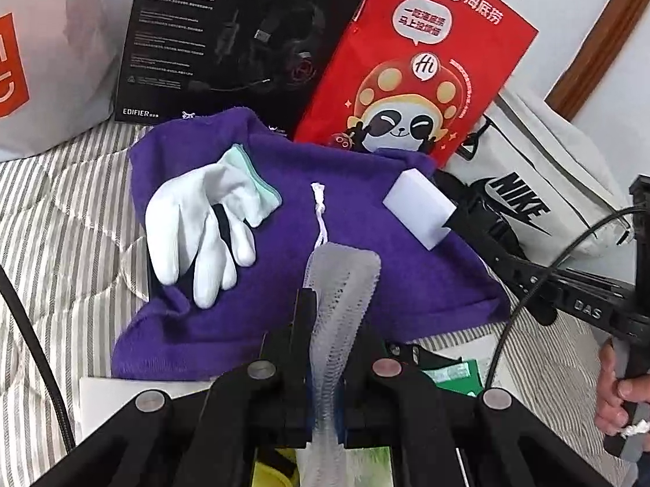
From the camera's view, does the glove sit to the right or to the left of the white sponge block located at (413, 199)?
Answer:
left
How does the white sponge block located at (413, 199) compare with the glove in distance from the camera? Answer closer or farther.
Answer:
farther
